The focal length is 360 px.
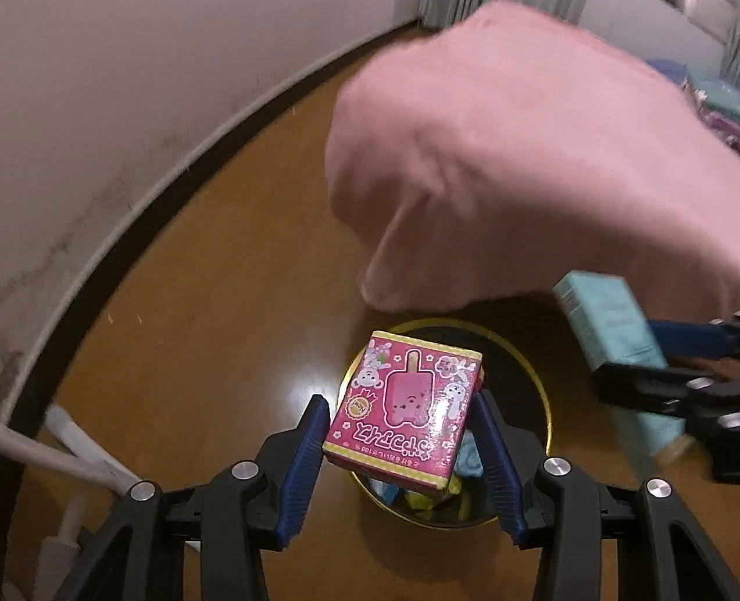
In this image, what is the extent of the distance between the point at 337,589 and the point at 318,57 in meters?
1.632

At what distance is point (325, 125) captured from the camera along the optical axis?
109.6 centimetres

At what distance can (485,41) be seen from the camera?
2.104 ft

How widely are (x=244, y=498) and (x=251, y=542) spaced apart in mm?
11

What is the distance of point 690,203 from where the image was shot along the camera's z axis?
33.6 centimetres

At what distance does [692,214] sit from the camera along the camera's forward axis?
0.305 meters

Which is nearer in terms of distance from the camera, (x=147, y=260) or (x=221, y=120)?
(x=147, y=260)

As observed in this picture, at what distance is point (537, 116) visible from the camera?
15.63 inches

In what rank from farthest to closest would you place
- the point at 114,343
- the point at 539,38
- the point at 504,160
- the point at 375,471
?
the point at 539,38 > the point at 114,343 > the point at 504,160 > the point at 375,471

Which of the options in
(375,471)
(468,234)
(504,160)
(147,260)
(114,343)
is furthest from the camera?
(147,260)

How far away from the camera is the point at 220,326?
2.172 feet

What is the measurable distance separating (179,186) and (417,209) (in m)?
0.722

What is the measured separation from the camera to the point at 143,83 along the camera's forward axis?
54.4cm

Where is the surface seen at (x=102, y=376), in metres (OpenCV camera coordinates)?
(-0.559, 0.149, 0.575)

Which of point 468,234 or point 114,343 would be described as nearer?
point 468,234

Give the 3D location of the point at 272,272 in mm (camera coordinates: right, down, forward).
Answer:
(-209, -61, 743)

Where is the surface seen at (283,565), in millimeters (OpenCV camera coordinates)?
(-146, 414, 438)

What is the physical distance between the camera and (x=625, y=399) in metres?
0.111

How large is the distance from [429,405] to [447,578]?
54.0cm

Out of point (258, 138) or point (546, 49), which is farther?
point (258, 138)

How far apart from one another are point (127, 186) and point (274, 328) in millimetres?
478

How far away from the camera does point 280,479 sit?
0.248 feet

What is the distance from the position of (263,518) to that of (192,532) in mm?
19
